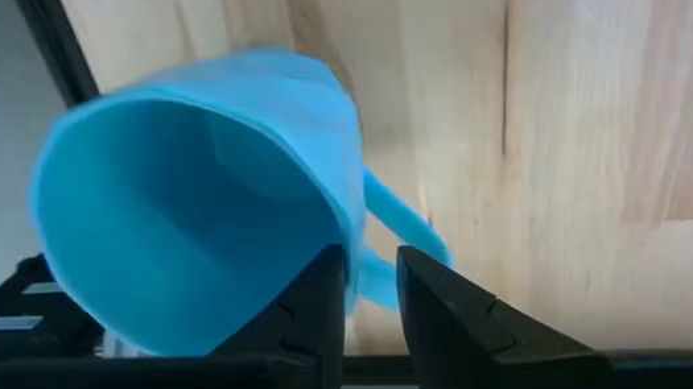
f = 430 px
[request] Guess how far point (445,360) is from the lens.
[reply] 0.077 m
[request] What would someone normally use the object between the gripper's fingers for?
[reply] It is normally used for holding drinks.
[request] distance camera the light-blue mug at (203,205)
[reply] 0.168 m
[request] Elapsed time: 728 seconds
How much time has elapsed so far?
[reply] 728 seconds
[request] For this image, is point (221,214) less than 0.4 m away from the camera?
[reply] yes
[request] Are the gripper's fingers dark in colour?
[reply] Yes, the gripper's fingers are black.
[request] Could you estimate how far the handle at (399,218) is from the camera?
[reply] 0.163 m
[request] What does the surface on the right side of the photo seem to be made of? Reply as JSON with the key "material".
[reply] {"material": "wood"}
